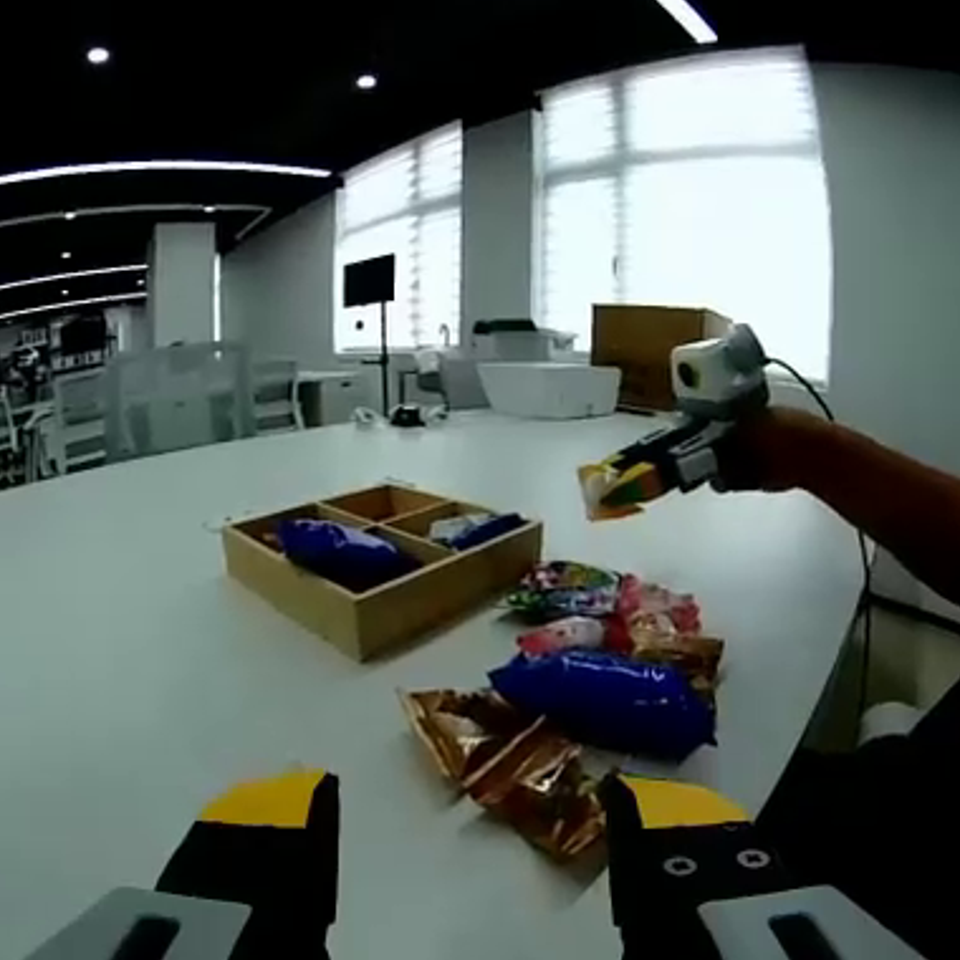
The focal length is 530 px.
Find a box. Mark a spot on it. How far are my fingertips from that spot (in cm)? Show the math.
Where the fingertips would meet: pixel (454, 737), depth ≈ 12.4 cm
Box: pixel (365, 625), depth ≈ 32.4 cm
Ahead = object depth - fingertip depth = 32.4 - 12.4 = 20.0 cm
Right of the fingertips ≈ -6.0 cm
Down from the fingertips ≈ 0.7 cm
Total distance = sqrt(ahead^2 + right^2 + down^2) = sqrt(20.0^2 + (-6.0)^2 + 0.7^2) = 20.9 cm
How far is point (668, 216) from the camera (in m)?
2.205
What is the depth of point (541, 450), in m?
0.979
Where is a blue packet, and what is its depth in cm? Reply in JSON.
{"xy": [622, 703], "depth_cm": 24.0}
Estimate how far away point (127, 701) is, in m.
0.269
